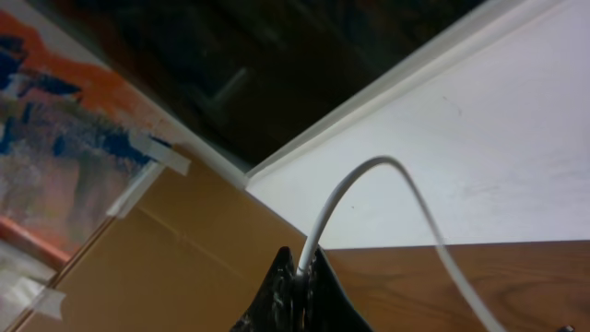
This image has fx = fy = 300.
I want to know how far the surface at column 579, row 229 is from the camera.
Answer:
That's 432 mm.
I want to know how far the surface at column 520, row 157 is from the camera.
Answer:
That's 392 mm.
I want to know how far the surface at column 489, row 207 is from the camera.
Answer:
That's 489 mm.
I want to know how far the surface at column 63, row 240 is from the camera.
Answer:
That's 730 mm.
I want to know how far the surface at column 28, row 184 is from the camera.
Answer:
That's 728 mm.
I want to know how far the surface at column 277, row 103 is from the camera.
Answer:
That's 867 mm.
